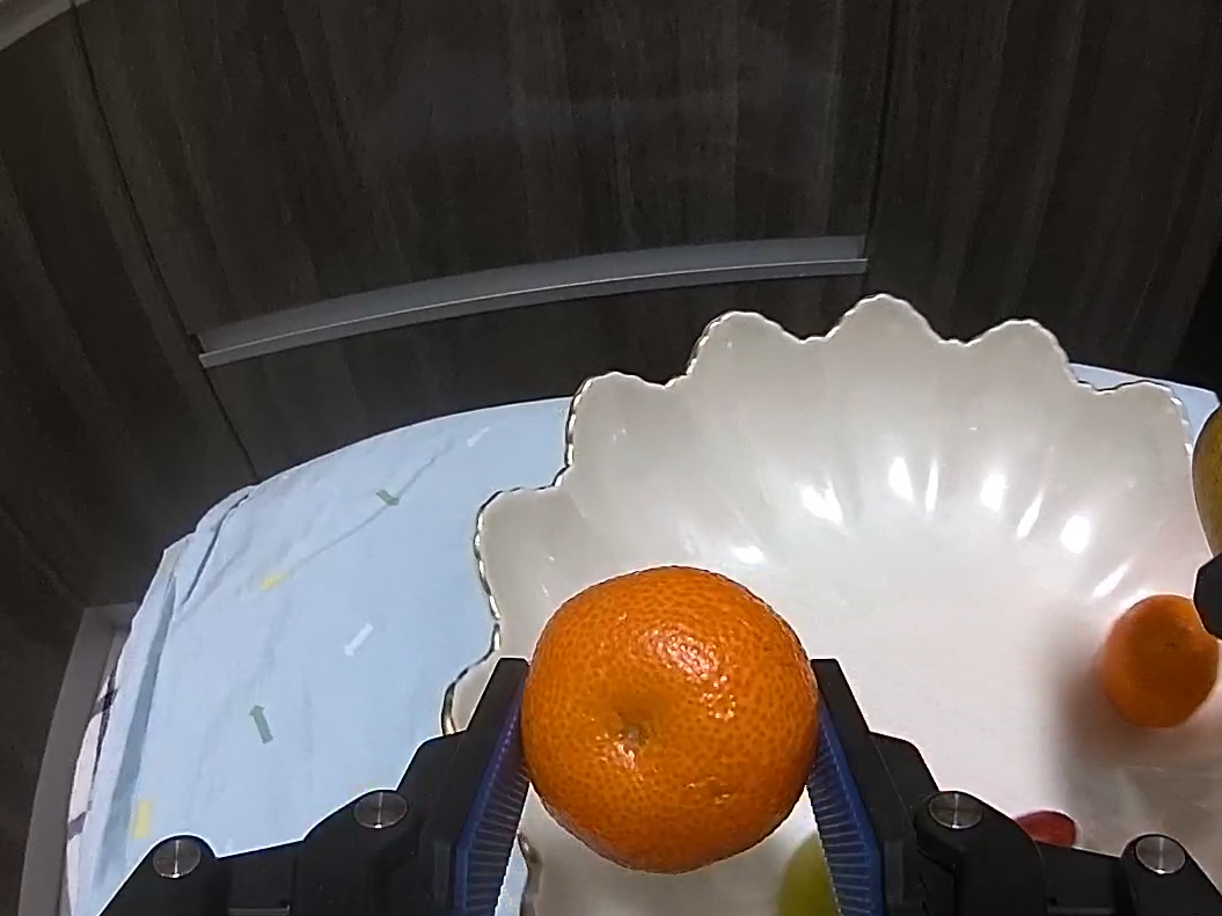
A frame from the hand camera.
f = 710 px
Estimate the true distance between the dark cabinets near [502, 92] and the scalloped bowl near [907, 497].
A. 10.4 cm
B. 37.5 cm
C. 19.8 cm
B.
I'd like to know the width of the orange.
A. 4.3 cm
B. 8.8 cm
A.
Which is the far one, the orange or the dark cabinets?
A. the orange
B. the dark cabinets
B.
